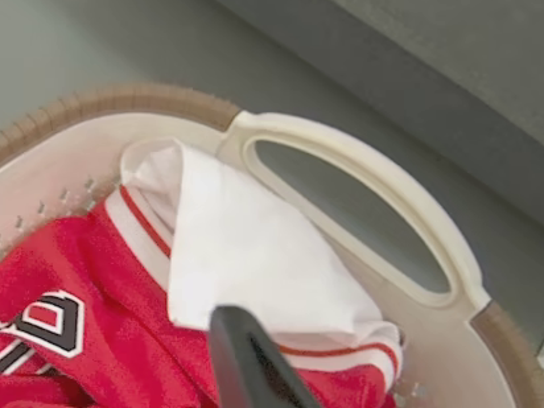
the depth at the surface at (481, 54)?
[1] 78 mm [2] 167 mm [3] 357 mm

3

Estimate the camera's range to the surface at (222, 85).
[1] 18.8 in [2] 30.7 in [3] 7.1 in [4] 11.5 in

1

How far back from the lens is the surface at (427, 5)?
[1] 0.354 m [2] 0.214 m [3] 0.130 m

1

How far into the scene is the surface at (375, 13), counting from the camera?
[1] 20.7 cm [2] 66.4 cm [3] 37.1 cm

3

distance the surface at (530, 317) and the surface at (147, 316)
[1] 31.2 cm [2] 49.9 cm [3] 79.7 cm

1

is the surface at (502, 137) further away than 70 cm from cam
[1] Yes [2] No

2

